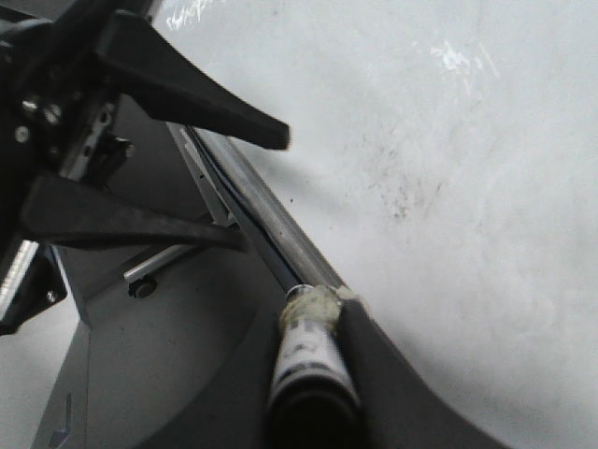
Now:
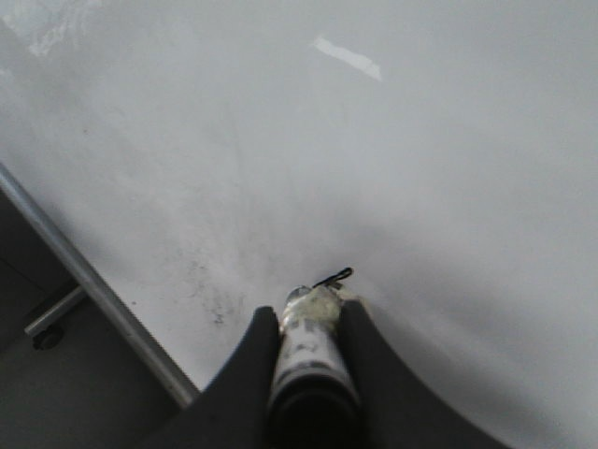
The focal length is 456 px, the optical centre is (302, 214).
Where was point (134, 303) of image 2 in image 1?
[292, 200]
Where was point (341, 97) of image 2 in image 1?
out of view
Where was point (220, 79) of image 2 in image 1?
out of view
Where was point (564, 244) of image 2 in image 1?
out of view
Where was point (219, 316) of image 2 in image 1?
[401, 209]
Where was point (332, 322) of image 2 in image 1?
on the gripper
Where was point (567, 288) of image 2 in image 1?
out of view
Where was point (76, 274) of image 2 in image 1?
[230, 172]
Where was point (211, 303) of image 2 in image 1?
[395, 194]
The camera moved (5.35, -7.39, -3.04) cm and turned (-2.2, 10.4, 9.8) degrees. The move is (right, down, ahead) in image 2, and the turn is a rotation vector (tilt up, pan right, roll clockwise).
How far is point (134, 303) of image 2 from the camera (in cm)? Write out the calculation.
Match in image 1: (292, 200)
Lens distortion: small
Without the rotation = (292, 200) rotated by (2.2, -10.4, -9.8) degrees = (204, 191)
Parallax in y = 191 - 303 = -112 px
Pixels from centre = 191 - 214 = -23 px
Depth = (focal length * move down - pixels from centre * move ahead) / parallax = (456 * (-7.39) - (-23) * (-3.04)) / (-112) = (-3369.84 - 69.92) / (-112) = -3439.76 / (-112) = 30.7 cm
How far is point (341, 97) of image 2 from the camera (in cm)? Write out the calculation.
Match in image 1: out of view, so can't triangulate
Depth ≈ 19.2 cm
